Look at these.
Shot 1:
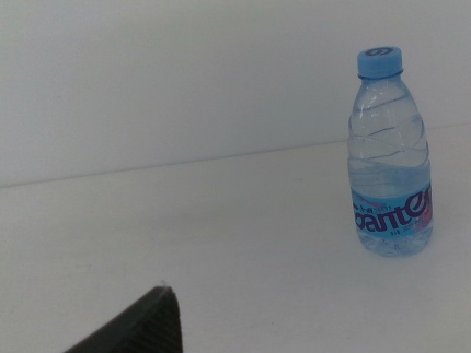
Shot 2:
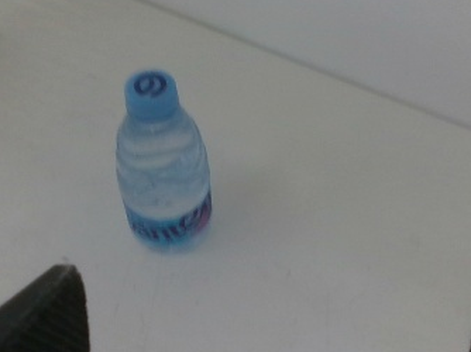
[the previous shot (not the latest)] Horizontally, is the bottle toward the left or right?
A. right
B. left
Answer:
A
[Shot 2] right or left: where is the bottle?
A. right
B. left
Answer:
B
